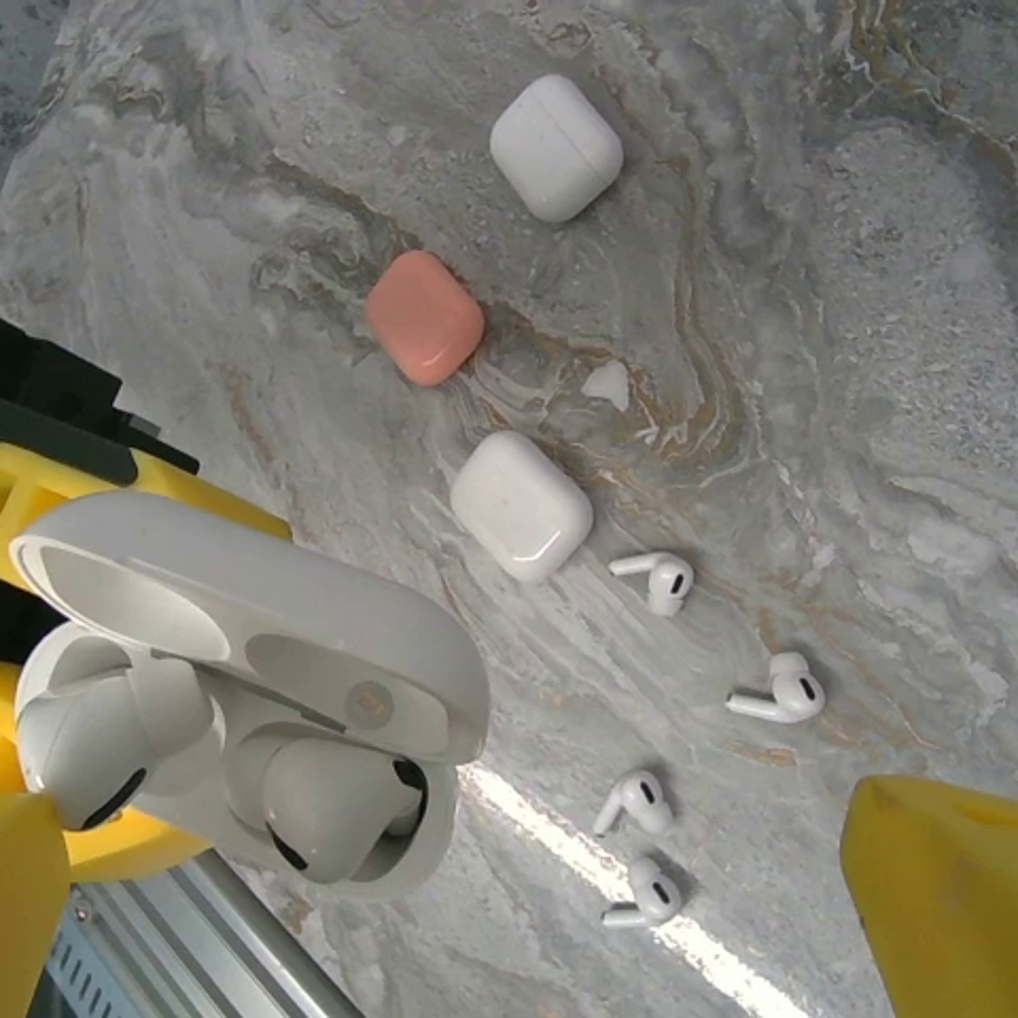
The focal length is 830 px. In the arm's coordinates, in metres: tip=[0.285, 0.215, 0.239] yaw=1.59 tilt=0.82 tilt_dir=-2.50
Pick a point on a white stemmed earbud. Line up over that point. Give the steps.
White stemmed earbud: pixel (669, 573)
Going straight down, the gripper lands at: (800, 720)
Error right in the picture: about -0.038 m
Error up in the picture: about 0.052 m
Picture right, in the arm's axes = (cos(yaw), sin(yaw)) = (cos(1.59), sin(1.59)) = (-0.019, 1.000)
Picture up, in the arm's axes = (-sin(yaw), cos(yaw)) = (-1.000, -0.019)
Move = error right * picture right + error up * picture up = -0.038 * (-0.019, 1.000) + 0.052 * (-1.000, -0.019) = (-0.051, -0.039) m
Goal = tip + move = (0.285, 0.215) + (-0.051, -0.039) = (0.234, 0.176) m
Length of the move = sqrt((-0.051)^2 + (-0.039)^2) = 0.064 m
Already lined up (within 0.02 m)? 0.064 >= 0.02, so no
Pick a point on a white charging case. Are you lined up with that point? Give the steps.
White charging case: pixel (317, 647)
Going straight down, the gripper lands at: (800, 720)
Error right in the picture: about -0.011 m
Error up in the picture: about 0.020 m
Picture right, in the arm's axes = (cos(yaw), sin(yaw)) = (cos(1.59), sin(1.59)) = (-0.019, 1.000)
Picture up, in the arm's axes = (-sin(yaw), cos(yaw)) = (-1.000, -0.019)
Move = error right * picture right + error up * picture up = -0.011 * (-0.019, 1.000) + 0.020 * (-1.000, -0.019) = (-0.020, -0.011) m
Goal = tip + move = (0.285, 0.215) + (-0.020, -0.011) = (0.265, 0.204) m
Length of the move = sqrt((-0.020)^2 + (-0.011)^2) = 0.023 m
Lined up (within 0.02 m)? 0.023 >= 0.02, so no
